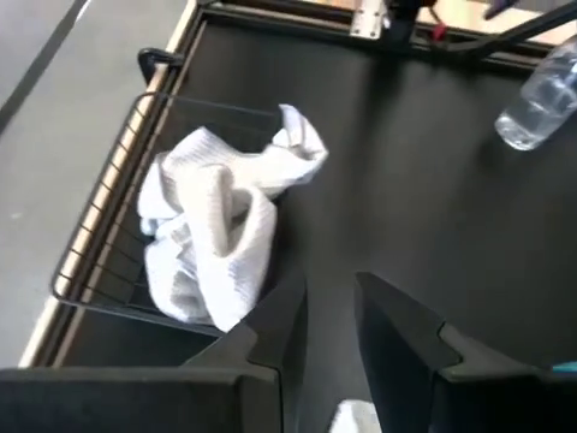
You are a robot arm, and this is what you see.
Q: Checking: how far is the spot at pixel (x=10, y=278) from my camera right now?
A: It's 1398 mm away.
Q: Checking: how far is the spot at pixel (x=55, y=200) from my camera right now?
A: It's 1528 mm away.
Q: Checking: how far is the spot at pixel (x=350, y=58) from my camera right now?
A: It's 716 mm away.
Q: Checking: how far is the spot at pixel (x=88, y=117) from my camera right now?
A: It's 1696 mm away.
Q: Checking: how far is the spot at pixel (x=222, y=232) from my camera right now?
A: It's 407 mm away.
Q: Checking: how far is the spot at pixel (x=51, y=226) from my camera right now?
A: It's 1482 mm away.
